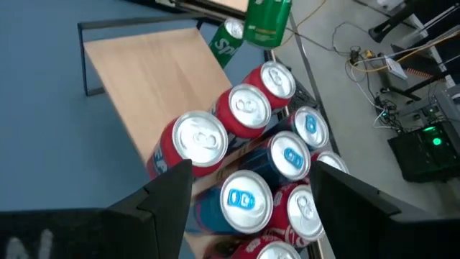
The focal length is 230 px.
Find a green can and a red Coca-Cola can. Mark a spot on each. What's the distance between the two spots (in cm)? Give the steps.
Green can: at (267, 14), depth ≈ 30.1 cm
Red Coca-Cola can: at (270, 78), depth ≈ 29.2 cm
Offset in the image plane ≈ 8.5 cm
Depth offset = 30.1 - 29.2 = 0.9 cm
Distance = sqrt(offset in the image plane^2 + depth offset^2) = sqrt(8.5^2 + 0.9^2) = 8.5 cm
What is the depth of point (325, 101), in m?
2.241
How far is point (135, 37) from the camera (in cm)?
36.3
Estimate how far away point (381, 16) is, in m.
3.825
